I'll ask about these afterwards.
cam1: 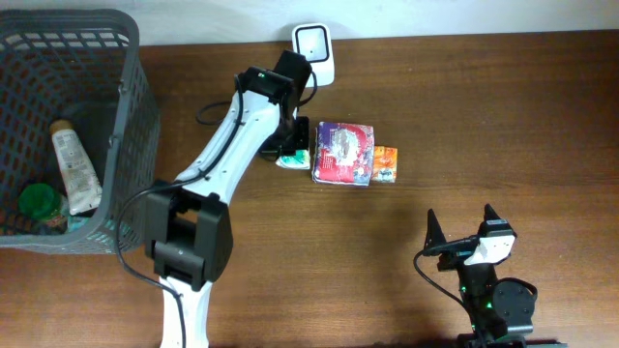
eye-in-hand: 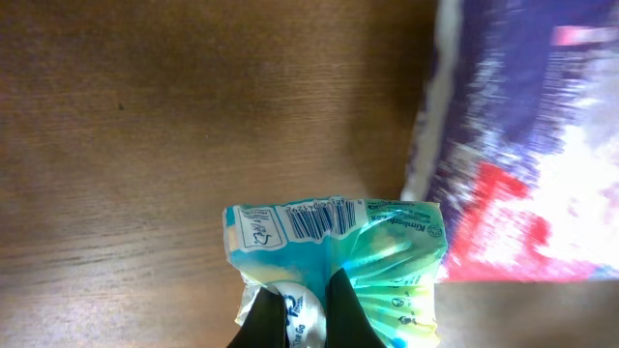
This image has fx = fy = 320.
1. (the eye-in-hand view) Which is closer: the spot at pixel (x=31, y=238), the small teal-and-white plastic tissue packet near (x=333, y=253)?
the small teal-and-white plastic tissue packet near (x=333, y=253)
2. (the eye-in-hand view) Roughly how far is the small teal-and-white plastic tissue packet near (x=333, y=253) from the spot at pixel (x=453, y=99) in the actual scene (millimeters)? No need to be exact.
~87 mm
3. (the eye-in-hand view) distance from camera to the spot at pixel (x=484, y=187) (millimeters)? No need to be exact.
~128 mm
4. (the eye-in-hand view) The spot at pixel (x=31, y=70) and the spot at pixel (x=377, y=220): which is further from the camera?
the spot at pixel (x=31, y=70)
